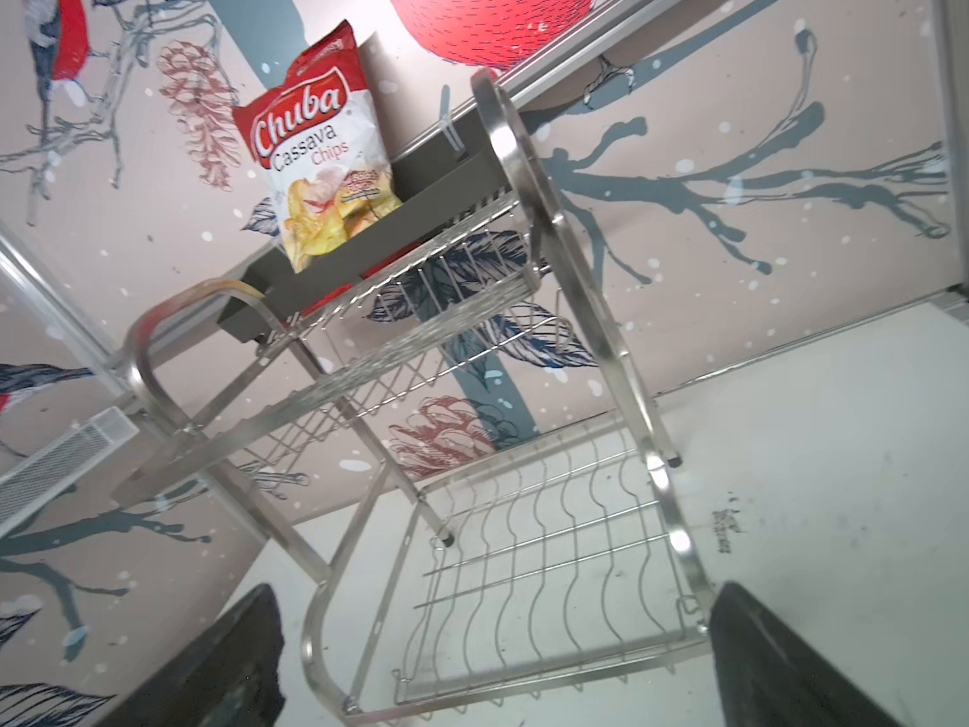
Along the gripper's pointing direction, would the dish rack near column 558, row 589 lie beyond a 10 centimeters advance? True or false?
true

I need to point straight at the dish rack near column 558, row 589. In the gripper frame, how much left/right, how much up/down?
66 millimeters to the right, 316 millimeters down

